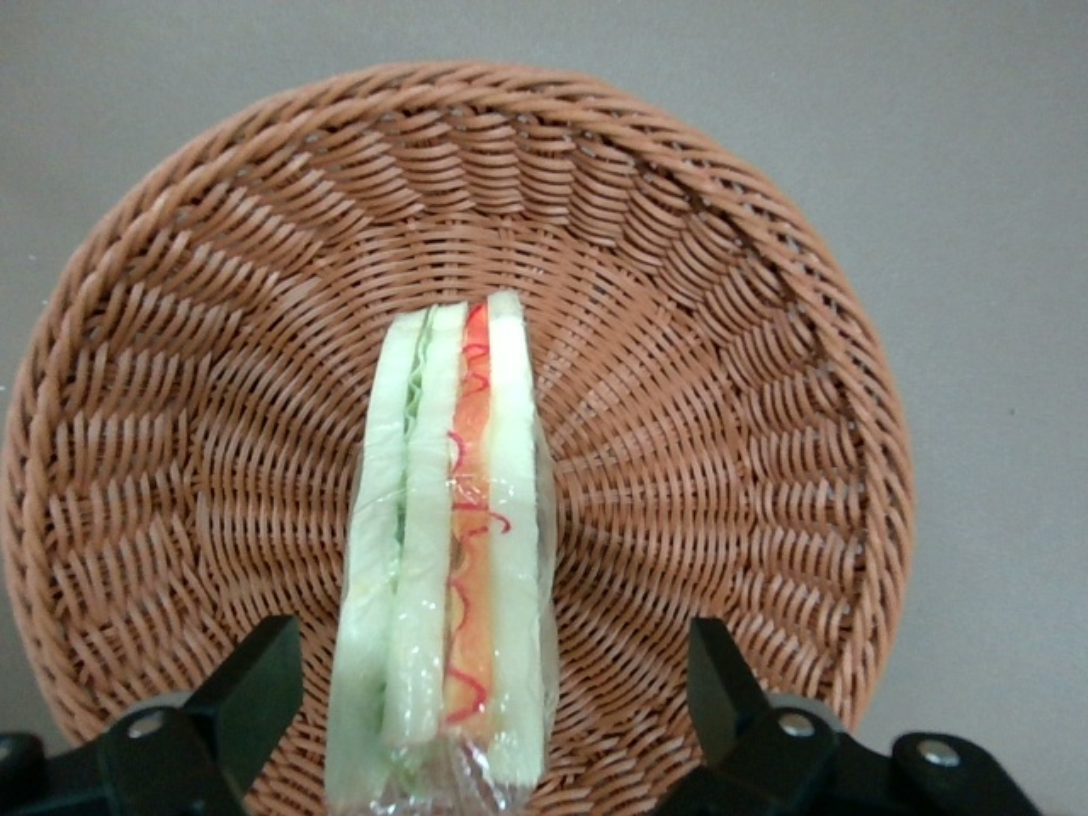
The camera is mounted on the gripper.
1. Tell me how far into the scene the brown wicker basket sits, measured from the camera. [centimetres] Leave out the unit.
25.1
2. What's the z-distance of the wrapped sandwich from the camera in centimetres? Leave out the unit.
14.6
